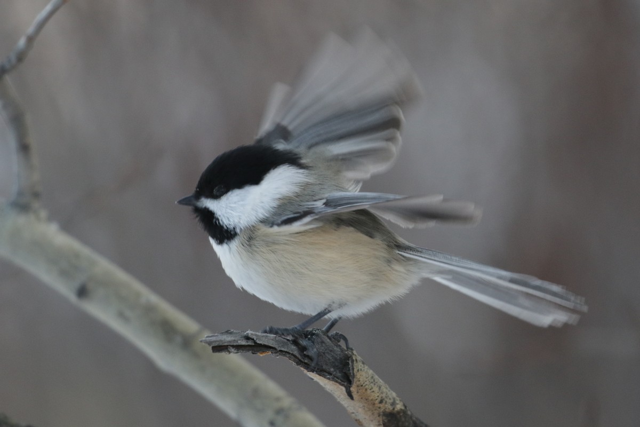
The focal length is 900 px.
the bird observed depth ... 25.1 centimeters
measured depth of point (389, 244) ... 27.1 centimeters
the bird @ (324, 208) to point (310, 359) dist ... 4.2 centimeters
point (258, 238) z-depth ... 26.0 centimeters
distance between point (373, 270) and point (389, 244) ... 1.1 centimeters
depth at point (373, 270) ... 26.6 centimeters
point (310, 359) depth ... 24.6 centimeters
